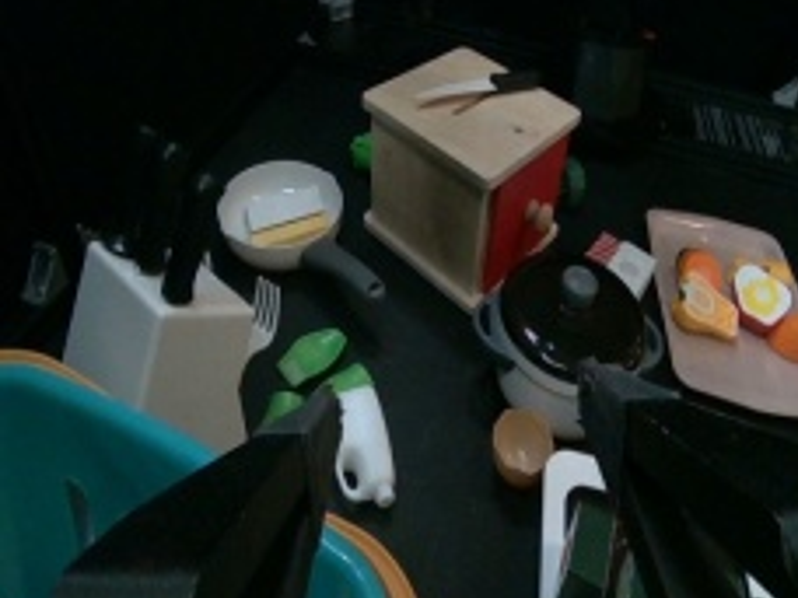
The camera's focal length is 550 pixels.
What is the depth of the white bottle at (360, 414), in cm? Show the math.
True size ≈ 9.0 cm
Endpoints: (357, 365), (367, 497)
Apparent size = √((367 - 357)² + (497 - 365)²) = 132 px
Distance from the camera = focal length × true size / apparent size = 550 × 9.0 / 132 = 37.5 cm
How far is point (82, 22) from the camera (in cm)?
43.1
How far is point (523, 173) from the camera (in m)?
0.454
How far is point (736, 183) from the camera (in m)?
0.656
